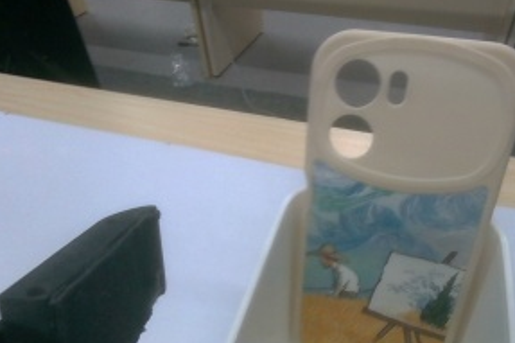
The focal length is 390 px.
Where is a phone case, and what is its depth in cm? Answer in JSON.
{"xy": [431, 90], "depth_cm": 14.9}
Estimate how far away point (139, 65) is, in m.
1.899
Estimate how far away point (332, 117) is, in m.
0.161
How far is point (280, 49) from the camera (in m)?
2.024
